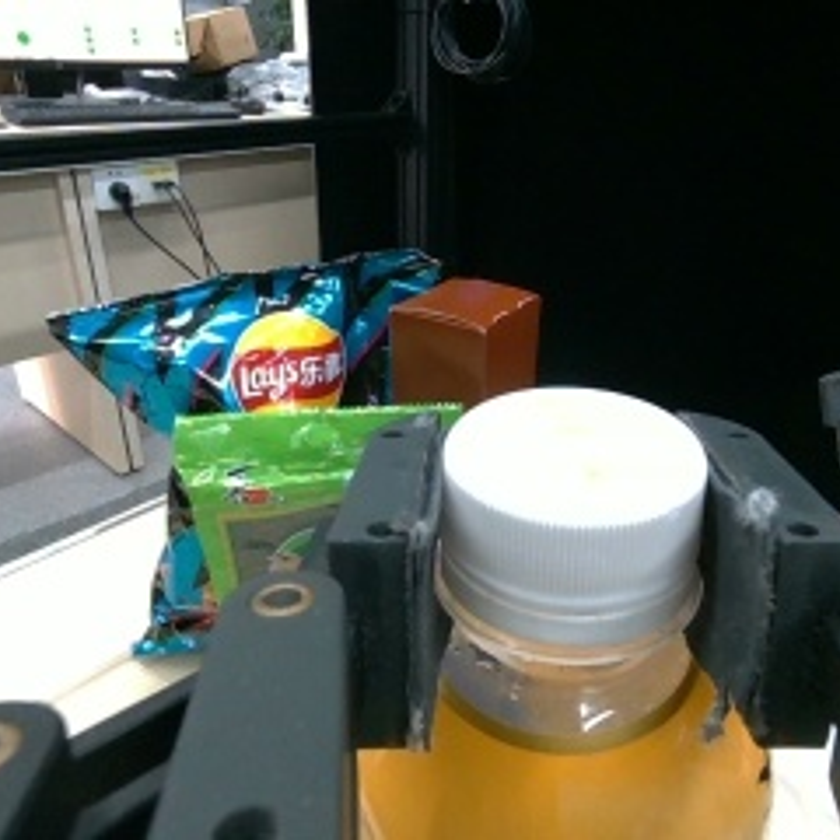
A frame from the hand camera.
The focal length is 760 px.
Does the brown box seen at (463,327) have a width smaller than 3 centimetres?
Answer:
No
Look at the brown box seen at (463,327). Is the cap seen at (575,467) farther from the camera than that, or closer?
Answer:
closer
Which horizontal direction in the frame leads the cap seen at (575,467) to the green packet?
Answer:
left
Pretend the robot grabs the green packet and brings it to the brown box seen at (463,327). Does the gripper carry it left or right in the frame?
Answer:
right
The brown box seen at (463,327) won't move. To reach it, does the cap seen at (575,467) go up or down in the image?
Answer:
up
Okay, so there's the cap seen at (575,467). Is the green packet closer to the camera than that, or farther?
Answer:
farther
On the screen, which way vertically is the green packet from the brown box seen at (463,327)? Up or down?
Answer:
down
